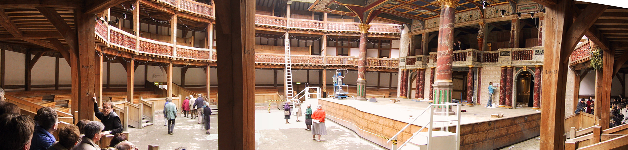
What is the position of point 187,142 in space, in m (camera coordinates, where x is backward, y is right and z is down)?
(-9.90, -3.98, 2.13)

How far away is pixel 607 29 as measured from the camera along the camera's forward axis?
7086mm

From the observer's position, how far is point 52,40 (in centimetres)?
794

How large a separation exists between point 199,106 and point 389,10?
10.8 metres

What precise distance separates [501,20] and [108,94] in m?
20.3

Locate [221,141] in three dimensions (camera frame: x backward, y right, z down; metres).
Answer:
(-2.90, -0.85, 0.61)

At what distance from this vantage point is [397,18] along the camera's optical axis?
64.8 feet

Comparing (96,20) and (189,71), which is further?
(189,71)

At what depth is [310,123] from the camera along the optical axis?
12250mm

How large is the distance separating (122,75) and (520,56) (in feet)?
72.0

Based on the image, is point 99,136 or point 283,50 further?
point 283,50

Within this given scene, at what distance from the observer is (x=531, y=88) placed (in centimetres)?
1892

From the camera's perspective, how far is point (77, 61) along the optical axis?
19.9 feet

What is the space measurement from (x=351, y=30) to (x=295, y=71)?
624cm

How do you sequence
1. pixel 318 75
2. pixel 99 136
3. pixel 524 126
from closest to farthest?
pixel 99 136
pixel 524 126
pixel 318 75

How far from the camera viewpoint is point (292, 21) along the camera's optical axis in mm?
23359

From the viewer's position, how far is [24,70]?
1330 cm

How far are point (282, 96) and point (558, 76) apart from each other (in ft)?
64.1

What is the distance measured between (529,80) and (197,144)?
1955cm

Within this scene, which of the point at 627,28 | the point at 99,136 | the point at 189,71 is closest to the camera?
the point at 99,136

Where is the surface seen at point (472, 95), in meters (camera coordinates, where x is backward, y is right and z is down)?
(-16.81, 8.44, 1.08)

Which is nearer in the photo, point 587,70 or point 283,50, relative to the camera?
point 587,70

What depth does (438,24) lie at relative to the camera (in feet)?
61.1
